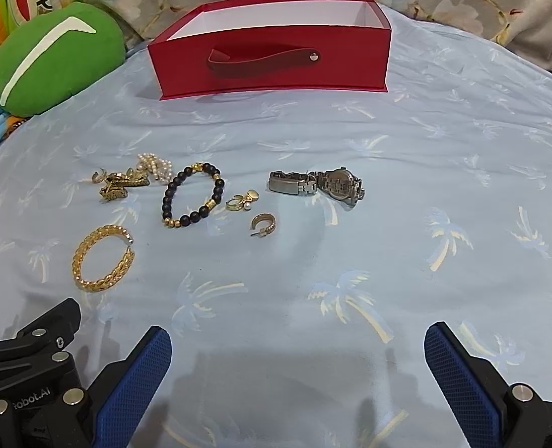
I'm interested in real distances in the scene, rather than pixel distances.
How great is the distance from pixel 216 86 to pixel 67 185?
0.24 meters

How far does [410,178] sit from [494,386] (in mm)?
214

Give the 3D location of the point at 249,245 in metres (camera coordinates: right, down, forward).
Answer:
(-0.018, 0.015, 0.215)

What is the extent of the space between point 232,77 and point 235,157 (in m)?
0.15

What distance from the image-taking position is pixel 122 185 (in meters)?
0.27

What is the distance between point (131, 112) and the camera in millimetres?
401

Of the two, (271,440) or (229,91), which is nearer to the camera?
(271,440)

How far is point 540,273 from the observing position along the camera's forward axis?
17.1 cm

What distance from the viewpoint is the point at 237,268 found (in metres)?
0.20

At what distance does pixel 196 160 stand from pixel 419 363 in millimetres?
251

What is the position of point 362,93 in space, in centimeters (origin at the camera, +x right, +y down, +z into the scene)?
(11.1, -17.2, 37.4)

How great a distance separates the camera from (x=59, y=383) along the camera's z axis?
0.08 m

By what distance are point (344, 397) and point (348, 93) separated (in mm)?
355

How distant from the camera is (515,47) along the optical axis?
0.48 metres

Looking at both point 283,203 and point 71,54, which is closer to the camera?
point 283,203

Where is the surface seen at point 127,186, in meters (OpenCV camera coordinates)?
(-0.142, -0.037, 0.274)

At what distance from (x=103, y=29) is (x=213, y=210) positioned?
2.183 ft

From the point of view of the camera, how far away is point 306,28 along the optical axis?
1.064ft

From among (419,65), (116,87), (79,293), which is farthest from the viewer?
(116,87)

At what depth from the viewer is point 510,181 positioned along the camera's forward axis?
0.24 m

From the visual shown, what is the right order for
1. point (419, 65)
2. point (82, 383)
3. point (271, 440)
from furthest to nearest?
point (419, 65)
point (82, 383)
point (271, 440)

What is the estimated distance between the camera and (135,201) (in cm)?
26.2

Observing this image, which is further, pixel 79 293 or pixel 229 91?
pixel 229 91
